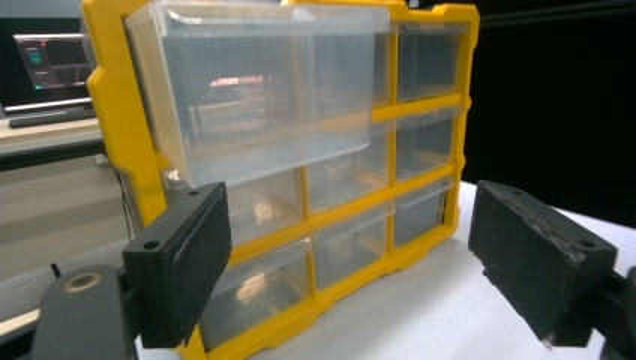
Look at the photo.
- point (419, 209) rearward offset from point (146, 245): 37.1 cm
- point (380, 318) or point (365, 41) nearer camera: Point (365, 41)
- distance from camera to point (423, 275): 41.5 cm
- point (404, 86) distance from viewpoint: 35.3 cm
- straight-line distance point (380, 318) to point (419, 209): 15.6 cm
